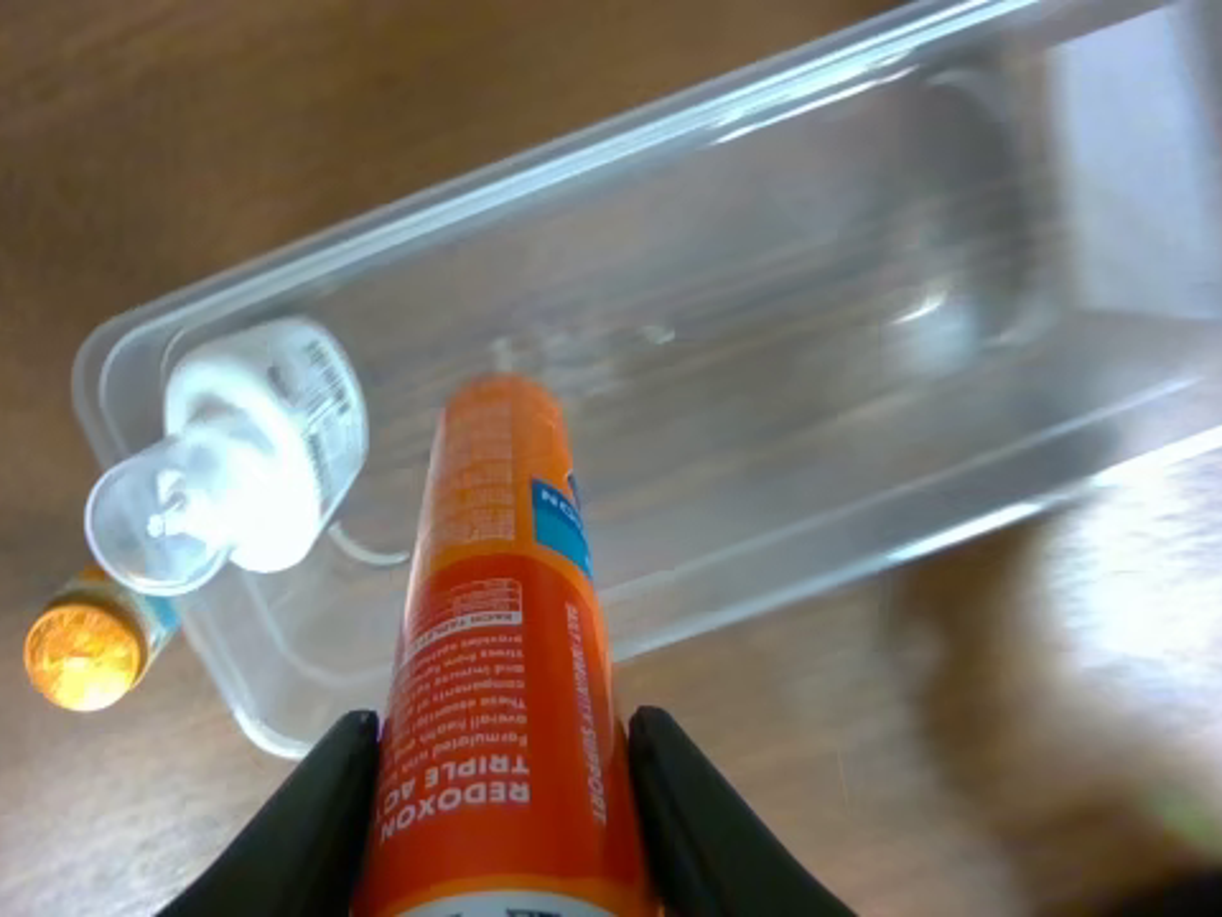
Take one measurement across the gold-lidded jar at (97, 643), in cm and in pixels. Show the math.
Real size ≈ 3.8 cm
Endpoints: (46, 606), (141, 674)
Apparent size = √((141 − 46)² + (674 − 606)²) = 117 px
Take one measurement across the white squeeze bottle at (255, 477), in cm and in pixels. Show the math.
Real size ≈ 4.8 cm
Endpoints: (165, 417), (324, 523)
Apparent size = √((324 − 165)² + (523 − 417)²) = 191 px
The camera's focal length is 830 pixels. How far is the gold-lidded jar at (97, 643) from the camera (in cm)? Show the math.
Depth = focal length × real size ÷ apparent size = 830 × 3.8 ÷ 117 = 27.0 cm
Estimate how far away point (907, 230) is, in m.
0.299
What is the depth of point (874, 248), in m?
0.300
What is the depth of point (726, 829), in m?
0.066
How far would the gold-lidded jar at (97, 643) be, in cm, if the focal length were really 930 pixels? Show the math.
Depth = focal length × real size ÷ apparent size = 930 × 3.8 ÷ 117 = 30.2 cm
